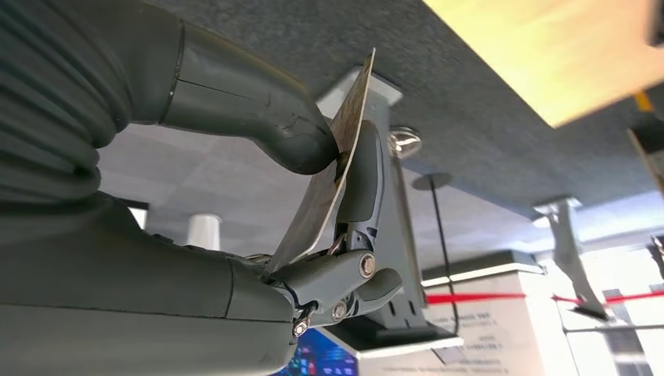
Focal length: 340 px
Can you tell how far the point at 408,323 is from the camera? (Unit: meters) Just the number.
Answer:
1.054
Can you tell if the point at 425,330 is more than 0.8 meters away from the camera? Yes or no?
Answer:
Yes.
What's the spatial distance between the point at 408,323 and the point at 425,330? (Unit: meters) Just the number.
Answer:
0.064
